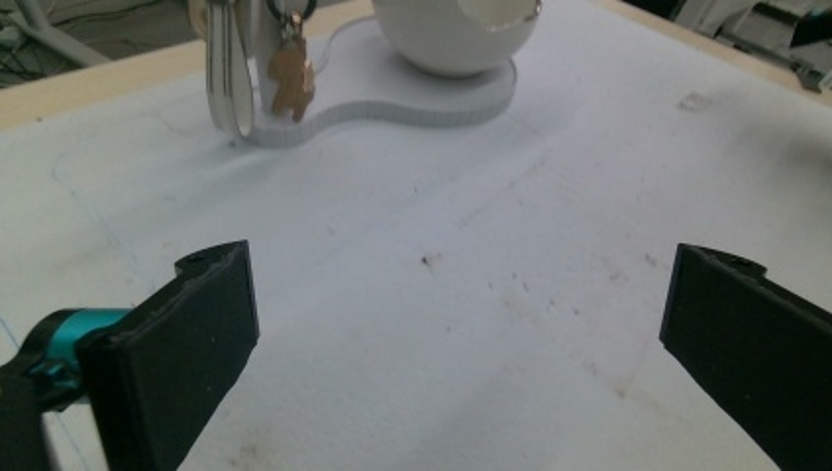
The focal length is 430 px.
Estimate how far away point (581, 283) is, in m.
0.252
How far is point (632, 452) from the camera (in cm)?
19.3
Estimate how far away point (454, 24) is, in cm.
29.5
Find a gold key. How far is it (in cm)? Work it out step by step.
Location: (289, 65)
Endpoints: (269, 66), (311, 66)
Apparent span = 311 - 269 = 42 px
Actual span ≈ 2.6 cm
Depth = focal length × actual span / apparent span = 430 × 2.6 / 42 = 26.6 cm
